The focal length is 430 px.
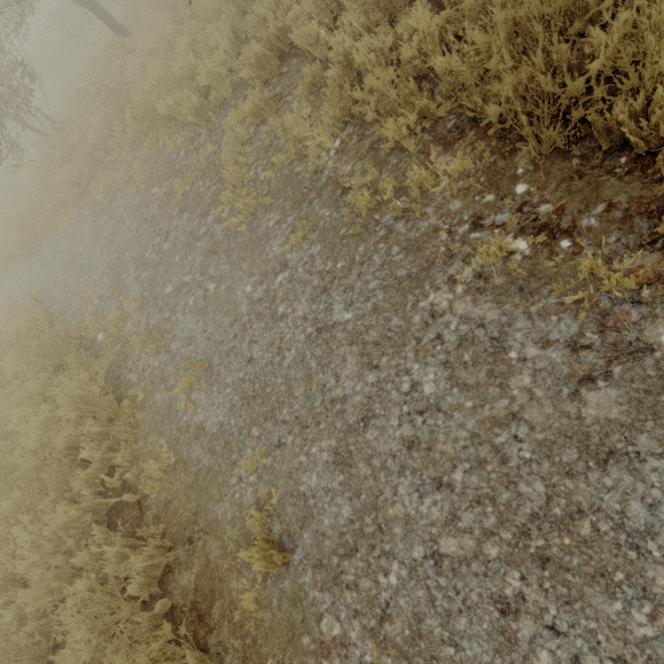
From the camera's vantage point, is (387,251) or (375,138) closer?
(387,251)

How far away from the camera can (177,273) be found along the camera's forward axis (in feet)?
19.3

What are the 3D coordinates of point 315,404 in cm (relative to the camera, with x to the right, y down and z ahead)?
(-14, 59, 338)

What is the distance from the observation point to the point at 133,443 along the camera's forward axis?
4632mm

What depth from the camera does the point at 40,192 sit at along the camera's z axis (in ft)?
43.5

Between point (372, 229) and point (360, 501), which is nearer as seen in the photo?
point (360, 501)

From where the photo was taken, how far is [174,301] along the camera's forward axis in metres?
5.61

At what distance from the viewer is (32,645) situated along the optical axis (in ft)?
13.2

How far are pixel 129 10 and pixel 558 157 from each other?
1627cm

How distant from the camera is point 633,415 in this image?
2099mm

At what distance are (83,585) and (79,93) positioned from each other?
14.9 m

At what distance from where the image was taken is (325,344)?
11.8 ft

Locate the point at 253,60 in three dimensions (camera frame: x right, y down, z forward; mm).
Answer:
(-1141, -3902, 6477)

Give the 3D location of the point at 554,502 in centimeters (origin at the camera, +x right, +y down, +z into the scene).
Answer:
(113, 87, 213)

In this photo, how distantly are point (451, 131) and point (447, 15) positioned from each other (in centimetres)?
99

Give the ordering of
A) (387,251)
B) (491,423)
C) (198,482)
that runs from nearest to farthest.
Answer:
1. (491,423)
2. (387,251)
3. (198,482)

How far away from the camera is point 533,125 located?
323 cm

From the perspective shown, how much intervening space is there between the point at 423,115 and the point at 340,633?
415cm

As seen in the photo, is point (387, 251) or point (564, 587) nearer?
point (564, 587)

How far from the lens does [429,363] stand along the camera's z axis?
2.92 meters

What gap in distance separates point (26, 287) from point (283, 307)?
1046 centimetres

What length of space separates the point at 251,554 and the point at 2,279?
1533 cm

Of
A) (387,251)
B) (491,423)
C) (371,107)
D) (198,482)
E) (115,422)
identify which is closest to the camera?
(491,423)
